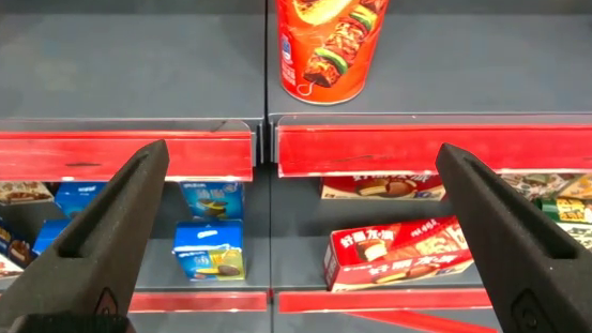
Looking at the red can at x=330, y=30 and the point at x=533, y=152, the camera sits closer to the red can at x=330, y=30.
Compared with the point at x=560, y=55, the point at x=413, y=216 is farther from the lens by three hundred thirty-two millimetres.
From the viewpoint of this photo, the point at x=289, y=133 is two hundred forty-seven millimetres away.
Looking at the point at x=421, y=242 and the point at x=32, y=38, the camera sits closer to the point at x=32, y=38.
The point at x=338, y=160 is at a depth of two hundred fifty-seven millimetres.
The 3D distance between the red can at x=330, y=30 and the point at x=560, y=55 comes to two hundred twenty millimetres.
